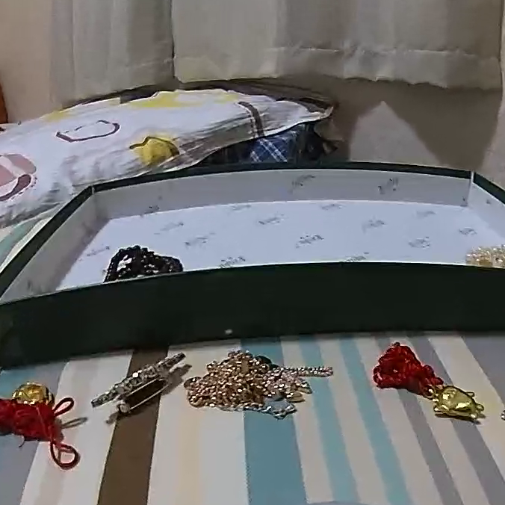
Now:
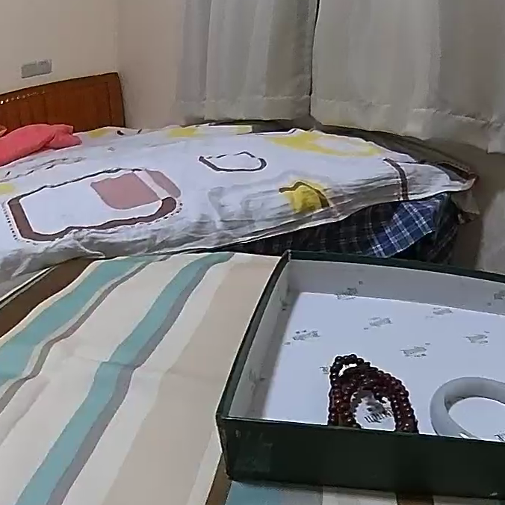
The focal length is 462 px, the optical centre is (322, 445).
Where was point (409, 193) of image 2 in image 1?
[265, 130]
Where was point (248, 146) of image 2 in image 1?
[106, 114]
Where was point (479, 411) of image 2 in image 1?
hidden
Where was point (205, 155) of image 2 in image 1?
[62, 130]
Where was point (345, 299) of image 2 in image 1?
[147, 216]
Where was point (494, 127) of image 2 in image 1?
[346, 54]
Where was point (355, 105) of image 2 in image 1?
[212, 58]
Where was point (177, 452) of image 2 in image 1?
out of view
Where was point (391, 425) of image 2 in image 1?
hidden
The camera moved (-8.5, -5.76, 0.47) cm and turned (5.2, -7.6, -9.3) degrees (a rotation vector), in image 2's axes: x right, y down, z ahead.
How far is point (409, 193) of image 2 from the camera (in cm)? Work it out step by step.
Same point in image 1: (265, 130)
Lens distortion: too large to triangulate
Depth by eye ≈ 79.3 cm
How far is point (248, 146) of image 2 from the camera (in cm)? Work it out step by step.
Same point in image 1: (106, 114)
Lens distortion: too large to triangulate
Depth by eye ≈ 79.2 cm
